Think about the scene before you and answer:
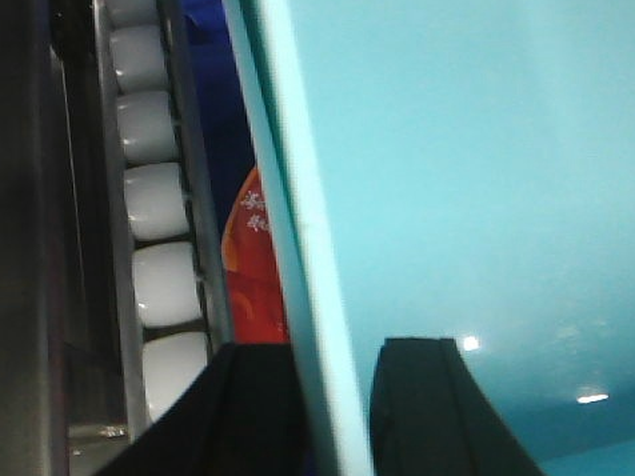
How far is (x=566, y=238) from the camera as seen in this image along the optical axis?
201 mm

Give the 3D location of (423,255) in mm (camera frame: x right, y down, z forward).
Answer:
(32, 5, 196)

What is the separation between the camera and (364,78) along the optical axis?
0.197 m

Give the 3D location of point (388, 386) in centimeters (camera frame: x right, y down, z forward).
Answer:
(1.0, 2.0, 9.1)

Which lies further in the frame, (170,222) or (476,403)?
(170,222)

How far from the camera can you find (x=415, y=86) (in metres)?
0.196

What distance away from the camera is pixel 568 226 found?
7.91 inches

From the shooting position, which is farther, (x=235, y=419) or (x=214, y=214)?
(x=214, y=214)

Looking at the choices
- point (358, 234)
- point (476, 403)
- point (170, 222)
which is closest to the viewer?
point (476, 403)

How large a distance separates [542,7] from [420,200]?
7.2cm

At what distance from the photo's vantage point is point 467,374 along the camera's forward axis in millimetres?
94

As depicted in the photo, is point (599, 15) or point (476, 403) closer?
point (476, 403)

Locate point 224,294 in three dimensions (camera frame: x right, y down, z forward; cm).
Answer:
(-3.7, 2.2, 26.7)

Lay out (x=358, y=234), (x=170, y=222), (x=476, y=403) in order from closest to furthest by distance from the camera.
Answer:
1. (x=476, y=403)
2. (x=358, y=234)
3. (x=170, y=222)

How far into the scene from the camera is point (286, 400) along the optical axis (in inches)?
3.67

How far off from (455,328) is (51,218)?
0.587 feet

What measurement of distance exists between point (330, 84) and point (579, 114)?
7.7cm

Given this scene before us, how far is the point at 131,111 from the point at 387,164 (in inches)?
5.78

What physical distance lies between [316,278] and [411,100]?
0.114m

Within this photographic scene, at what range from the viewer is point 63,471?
0.832 feet

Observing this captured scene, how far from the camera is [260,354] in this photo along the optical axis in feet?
0.338

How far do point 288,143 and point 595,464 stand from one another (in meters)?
0.154

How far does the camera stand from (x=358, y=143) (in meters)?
0.196
